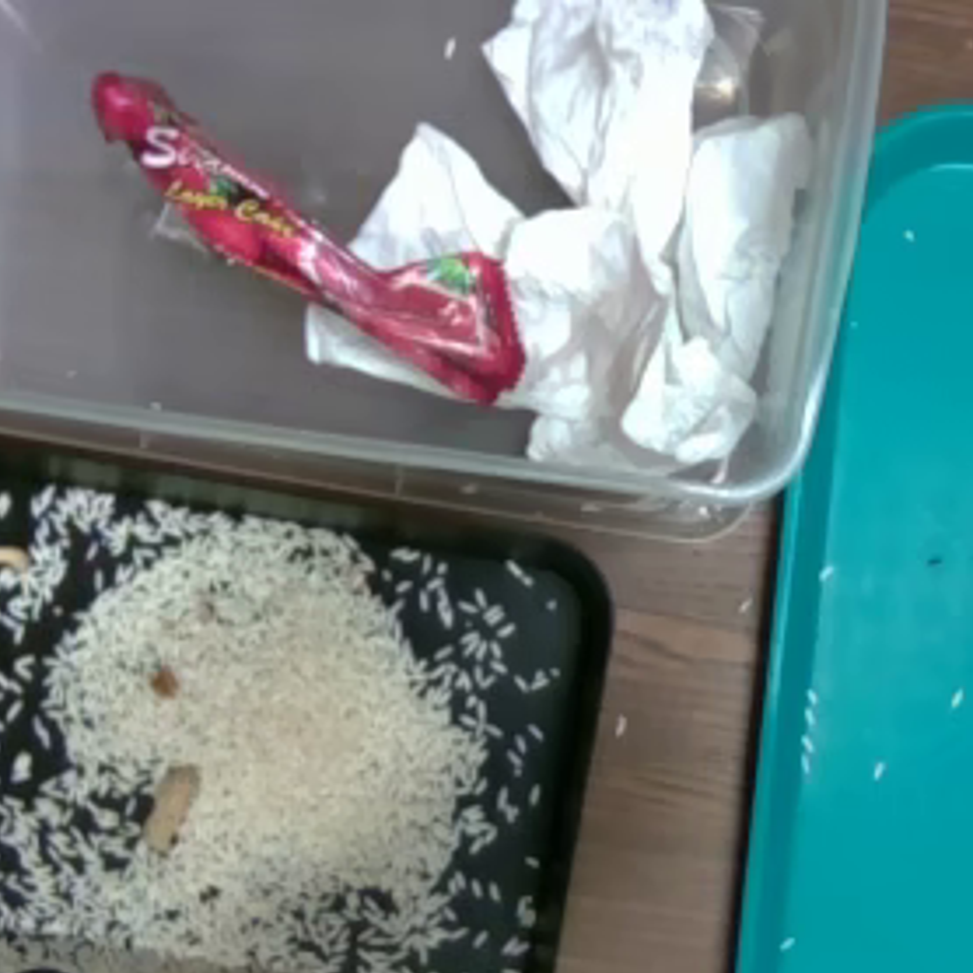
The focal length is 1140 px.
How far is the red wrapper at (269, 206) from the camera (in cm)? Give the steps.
True span ≈ 13.6 cm
Edges: (92, 102), (524, 355)
Apparent span = √((524 - 92)² + (355 - 102)²) = 501 px
Distance = focal length · true span / apparent span = 1140 · 13.6 / 501 = 30.9 cm
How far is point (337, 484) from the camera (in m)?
0.38
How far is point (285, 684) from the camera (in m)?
0.38
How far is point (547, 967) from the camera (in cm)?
37.7
